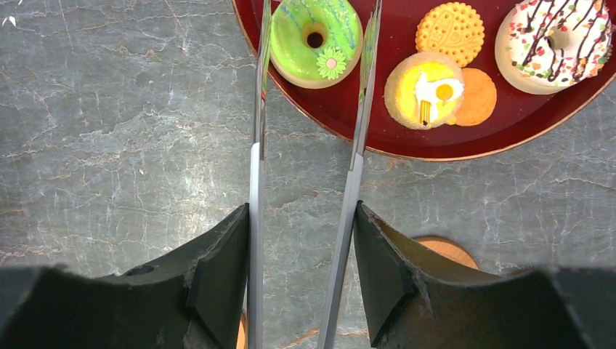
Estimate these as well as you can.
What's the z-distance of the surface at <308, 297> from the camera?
27.0 cm
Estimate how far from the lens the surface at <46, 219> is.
27.2 cm
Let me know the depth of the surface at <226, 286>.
9.7 cm
